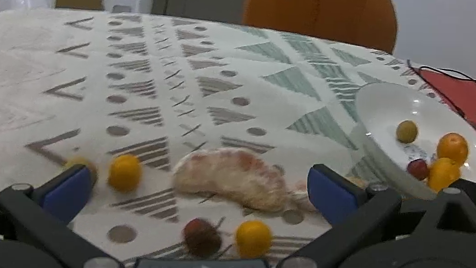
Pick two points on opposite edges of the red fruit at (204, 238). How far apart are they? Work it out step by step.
Physical size ≈ 2.5 cm
Edge pixels: (182, 238), (222, 238)
Size in the image = 222 - 182 = 40 px
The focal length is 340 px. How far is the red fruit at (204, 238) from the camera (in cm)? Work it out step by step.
Distance from the camera = focal length · physical size / size in the image = 340 · 2.5 / 40 = 21.2 cm
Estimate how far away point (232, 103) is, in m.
0.337
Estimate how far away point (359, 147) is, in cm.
31.5
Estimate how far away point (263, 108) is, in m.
0.339
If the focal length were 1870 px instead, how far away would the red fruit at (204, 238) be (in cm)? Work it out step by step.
Distance from the camera = focal length · physical size / size in the image = 1870 · 2.5 / 40 = 116.9 cm
